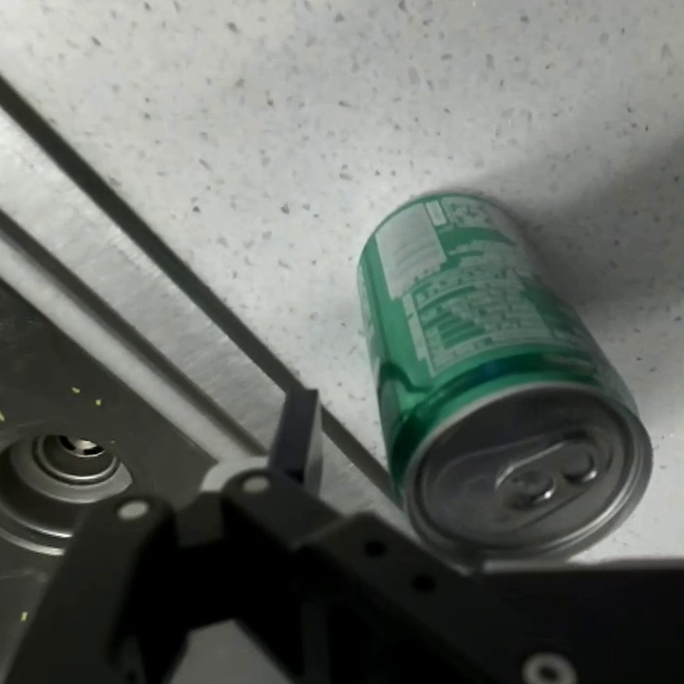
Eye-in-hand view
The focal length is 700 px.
The breadth of the can is about 54mm.
